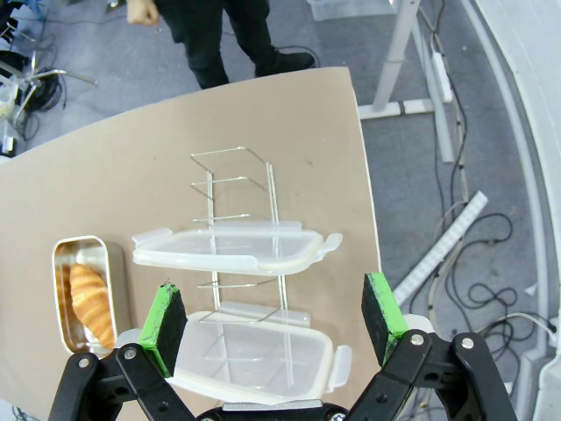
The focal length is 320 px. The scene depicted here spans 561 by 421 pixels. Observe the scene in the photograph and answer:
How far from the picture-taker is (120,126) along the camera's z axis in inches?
19.48

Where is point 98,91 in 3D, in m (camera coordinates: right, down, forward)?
(-1.049, -0.701, 1.491)

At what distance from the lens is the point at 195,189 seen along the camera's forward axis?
1.496ft

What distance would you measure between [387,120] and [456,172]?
36.9 cm

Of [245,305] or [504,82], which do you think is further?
[504,82]

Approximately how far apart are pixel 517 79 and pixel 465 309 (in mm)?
1193

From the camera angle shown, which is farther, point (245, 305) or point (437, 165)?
point (437, 165)

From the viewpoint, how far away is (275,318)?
0.41 m

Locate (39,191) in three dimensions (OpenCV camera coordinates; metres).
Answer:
(-0.497, -0.049, 0.509)

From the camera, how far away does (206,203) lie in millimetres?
450

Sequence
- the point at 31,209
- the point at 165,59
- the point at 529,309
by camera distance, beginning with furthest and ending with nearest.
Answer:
1. the point at 165,59
2. the point at 529,309
3. the point at 31,209

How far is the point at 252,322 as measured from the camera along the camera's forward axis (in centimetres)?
40.4

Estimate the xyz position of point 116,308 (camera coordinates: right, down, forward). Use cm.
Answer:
(-25.7, 14.2, 42.6)

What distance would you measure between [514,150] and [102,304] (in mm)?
1611

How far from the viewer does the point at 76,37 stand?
1591 millimetres

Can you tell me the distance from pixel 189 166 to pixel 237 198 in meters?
0.10

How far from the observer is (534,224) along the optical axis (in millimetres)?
1124

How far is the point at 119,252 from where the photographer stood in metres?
0.46

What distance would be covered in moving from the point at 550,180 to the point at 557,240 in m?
0.29

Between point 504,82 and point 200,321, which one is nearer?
point 200,321

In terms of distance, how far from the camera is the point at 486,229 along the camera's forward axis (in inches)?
45.60

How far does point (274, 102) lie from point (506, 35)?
1.63 m

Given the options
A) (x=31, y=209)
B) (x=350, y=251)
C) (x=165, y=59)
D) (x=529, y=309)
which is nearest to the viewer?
(x=350, y=251)
